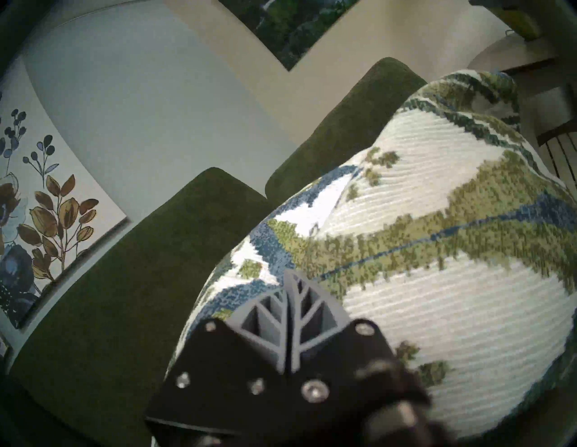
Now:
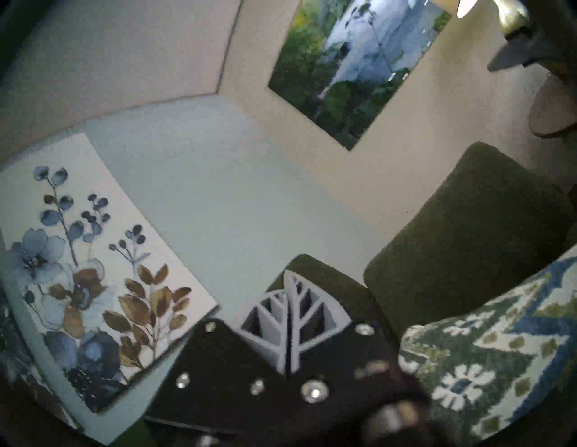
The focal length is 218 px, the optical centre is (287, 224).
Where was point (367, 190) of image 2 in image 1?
[303, 118]
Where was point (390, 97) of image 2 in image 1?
[337, 19]
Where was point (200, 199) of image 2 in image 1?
[115, 107]
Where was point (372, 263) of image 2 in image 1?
[274, 175]
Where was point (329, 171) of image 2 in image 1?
[267, 92]
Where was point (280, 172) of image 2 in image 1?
[211, 86]
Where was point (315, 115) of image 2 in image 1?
[257, 27]
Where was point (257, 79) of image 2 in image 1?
out of view
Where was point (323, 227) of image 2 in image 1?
[253, 151]
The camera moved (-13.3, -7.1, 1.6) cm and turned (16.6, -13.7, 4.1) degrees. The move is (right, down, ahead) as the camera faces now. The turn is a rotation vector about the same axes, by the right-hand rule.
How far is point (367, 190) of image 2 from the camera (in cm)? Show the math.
Match in image 1: (303, 118)
Lens distortion: small
Without the rotation = (303, 118) rotated by (-16.6, 13.7, -4.1) degrees = (348, 183)
Parallax in x = 348 - 367 = -19 px
Pixels from centre = 348 - 287 = 61 px
Depth = (focal length · move right - pixels from centre · move ahead) / parallax = (218 · (-13.3) - 61 · 1.6) / (-19) = (-2899.4 - 97.6) / (-19) = -2997 / (-19) = 157.7 cm
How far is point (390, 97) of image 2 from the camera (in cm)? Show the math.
Match in image 1: (337, 19)
Lens distortion: too large to triangulate
Depth ≈ 118.0 cm
